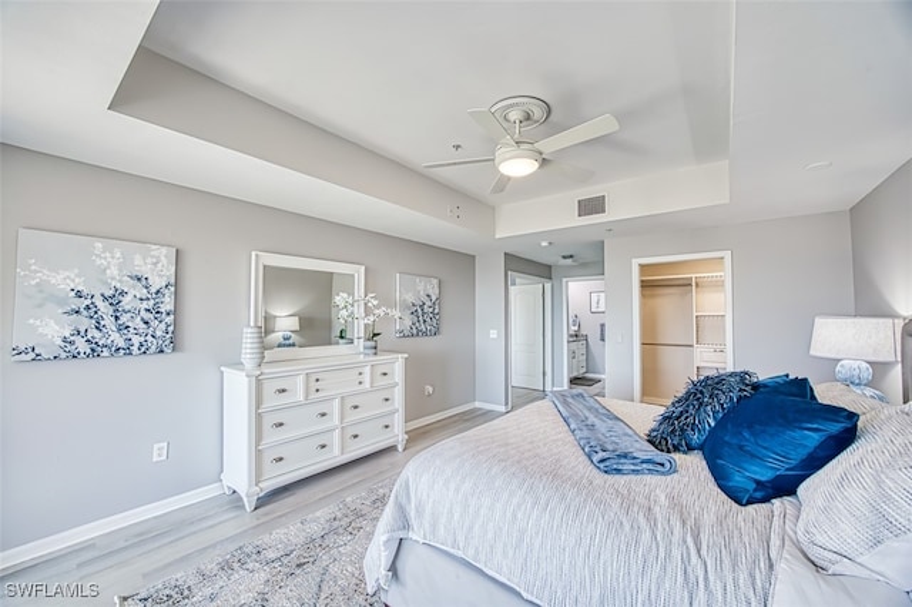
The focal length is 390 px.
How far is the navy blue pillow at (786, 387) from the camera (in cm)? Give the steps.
Edges: (756, 383), (814, 392)
Physical size ≈ 25.8 cm
Size in pixels = √((814 − 756)² + (392 − 383)²) = 59 px
Depth = focal length × physical size / size in pixels = 390 × 25.8 / 59 = 170.5 cm
